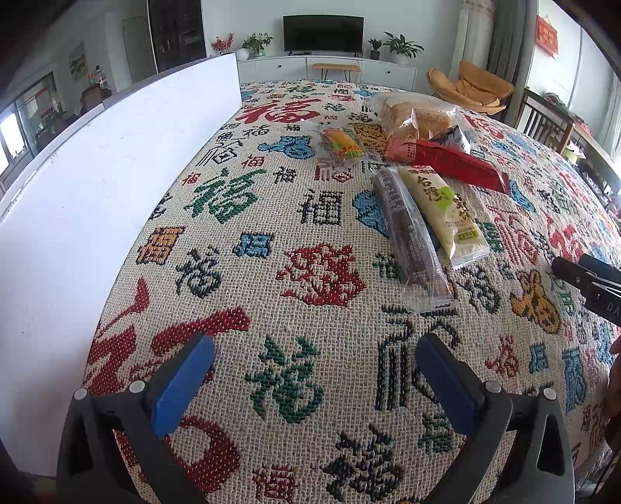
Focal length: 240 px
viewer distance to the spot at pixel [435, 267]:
0.119 m
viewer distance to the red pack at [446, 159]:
0.179 m
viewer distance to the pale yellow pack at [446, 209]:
0.144 m
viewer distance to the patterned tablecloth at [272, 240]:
0.148 m
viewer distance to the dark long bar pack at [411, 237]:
0.130 m
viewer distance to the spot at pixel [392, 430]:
0.086 m
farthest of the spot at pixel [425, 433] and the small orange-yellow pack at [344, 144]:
the small orange-yellow pack at [344, 144]
